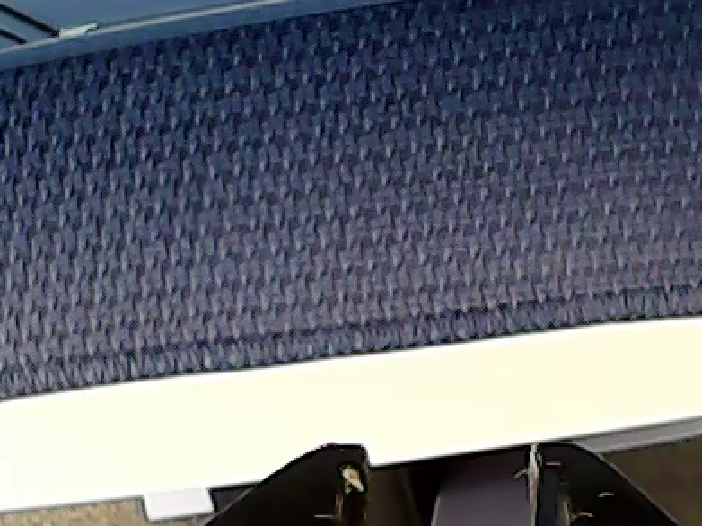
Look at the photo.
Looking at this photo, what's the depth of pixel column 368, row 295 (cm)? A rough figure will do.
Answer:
~33 cm
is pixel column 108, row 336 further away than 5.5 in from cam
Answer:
yes
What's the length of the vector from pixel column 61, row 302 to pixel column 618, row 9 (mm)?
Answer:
~176 mm
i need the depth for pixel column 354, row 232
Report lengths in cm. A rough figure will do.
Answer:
~33 cm
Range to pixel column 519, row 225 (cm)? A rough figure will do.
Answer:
~32 cm
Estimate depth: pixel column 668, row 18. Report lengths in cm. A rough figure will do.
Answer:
~31 cm
